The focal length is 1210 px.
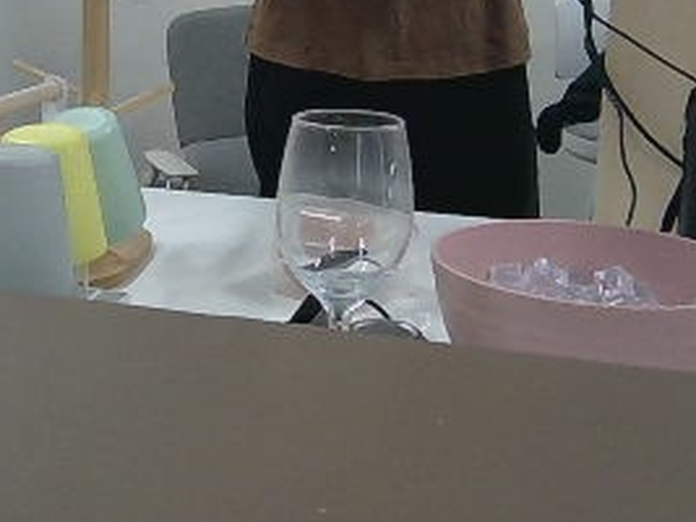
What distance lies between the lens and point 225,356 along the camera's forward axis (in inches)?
22.07

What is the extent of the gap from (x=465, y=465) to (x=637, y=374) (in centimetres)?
13.5

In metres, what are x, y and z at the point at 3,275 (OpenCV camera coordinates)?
(-0.201, 0.009, 0.698)

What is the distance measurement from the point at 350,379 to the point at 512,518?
129 millimetres

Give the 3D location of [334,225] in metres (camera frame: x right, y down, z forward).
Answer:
(-0.007, -0.019, 0.646)

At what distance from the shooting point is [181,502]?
0.424 m

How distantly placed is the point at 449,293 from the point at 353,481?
312 mm

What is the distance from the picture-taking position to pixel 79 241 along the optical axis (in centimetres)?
78.3

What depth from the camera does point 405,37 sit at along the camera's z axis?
1.527 m

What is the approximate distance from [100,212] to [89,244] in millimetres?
24

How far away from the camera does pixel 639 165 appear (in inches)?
44.43

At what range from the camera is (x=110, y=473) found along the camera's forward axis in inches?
17.40

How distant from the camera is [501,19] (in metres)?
1.568

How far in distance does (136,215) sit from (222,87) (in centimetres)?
140.3

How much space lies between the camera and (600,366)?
0.577 meters

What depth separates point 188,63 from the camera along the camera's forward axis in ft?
7.265

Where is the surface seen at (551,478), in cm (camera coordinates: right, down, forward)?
(7.3, 7.9, 46.1)

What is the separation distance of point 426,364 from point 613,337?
0.168 metres
